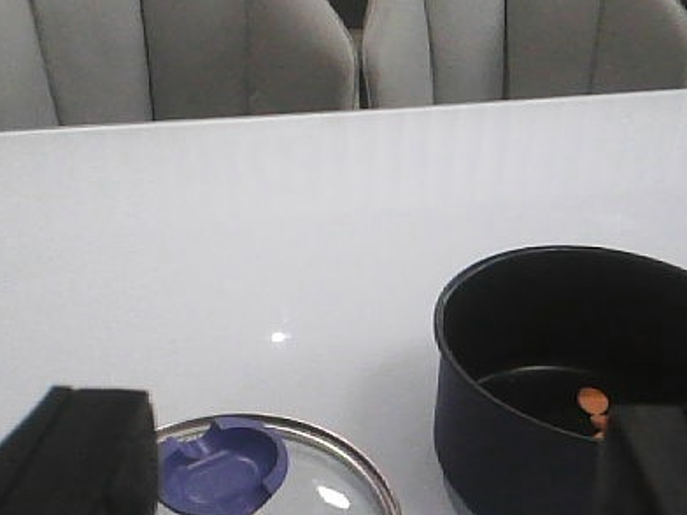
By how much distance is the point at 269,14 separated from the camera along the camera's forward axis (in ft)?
3.563

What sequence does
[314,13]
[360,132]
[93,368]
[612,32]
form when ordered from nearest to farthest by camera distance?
1. [93,368]
2. [360,132]
3. [314,13]
4. [612,32]

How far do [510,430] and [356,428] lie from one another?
13.5cm

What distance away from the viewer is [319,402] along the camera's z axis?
1.691 feet

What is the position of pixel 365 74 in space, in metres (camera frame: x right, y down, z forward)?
(0.028, -0.231, 1.091)

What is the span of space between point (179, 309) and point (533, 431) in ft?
0.996

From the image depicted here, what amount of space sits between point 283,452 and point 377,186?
410 millimetres

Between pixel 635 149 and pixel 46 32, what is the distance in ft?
2.262

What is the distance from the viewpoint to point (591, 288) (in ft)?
1.658

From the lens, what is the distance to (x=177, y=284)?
62.9 centimetres

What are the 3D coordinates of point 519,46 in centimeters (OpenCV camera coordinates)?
(25.1, -30.1, 122.5)

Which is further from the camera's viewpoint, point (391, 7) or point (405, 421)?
point (391, 7)

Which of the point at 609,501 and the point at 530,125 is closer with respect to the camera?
the point at 609,501

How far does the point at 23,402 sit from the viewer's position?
518 millimetres

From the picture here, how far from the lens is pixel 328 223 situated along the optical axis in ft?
2.342

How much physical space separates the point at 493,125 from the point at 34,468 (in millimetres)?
847

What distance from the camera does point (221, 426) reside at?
40.9cm

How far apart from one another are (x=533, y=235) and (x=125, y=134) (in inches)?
16.33

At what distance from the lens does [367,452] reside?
0.479m

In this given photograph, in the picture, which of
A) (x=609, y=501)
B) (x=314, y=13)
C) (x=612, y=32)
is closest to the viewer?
(x=609, y=501)

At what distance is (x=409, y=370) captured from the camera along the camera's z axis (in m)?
0.540

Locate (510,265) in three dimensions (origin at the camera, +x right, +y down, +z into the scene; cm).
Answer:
(9.6, 0.5, 49.2)
